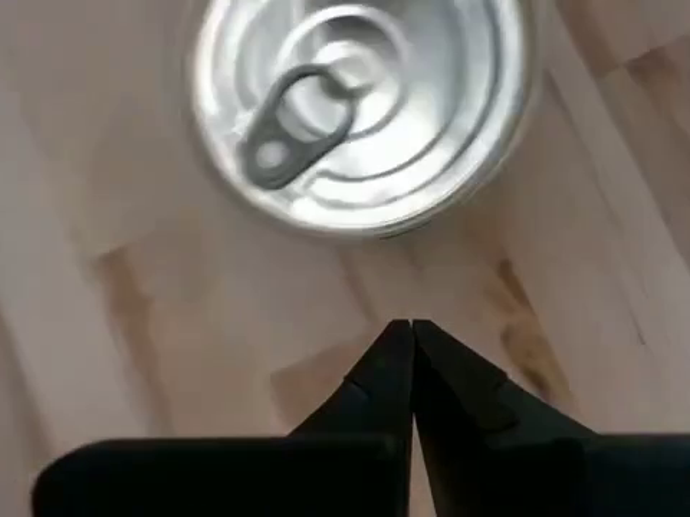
- How much further from the camera does the tin at x=362, y=106 appear to be than point x=344, y=404 in inches? Reply in plain English.
- by 3.1 inches
- From the camera's point of view, is point x=348, y=106 more than 7 inches away? (yes/no)
- No.
- What depth would a depth sensor at the camera report for point x=301, y=198 in inches? Reply in plain English.
- The camera is 5.9 inches from point x=301, y=198.
- From this vantage point, how far off is point x=2, y=323 in inches? Reply in plain English.
- It's roughly 7.2 inches from the lens.
- I'd like to know how much farther point x=191, y=46 is than point x=539, y=55 from where the camera is. Use inches. Reply in plain English.
- About 1.0 inches further away.
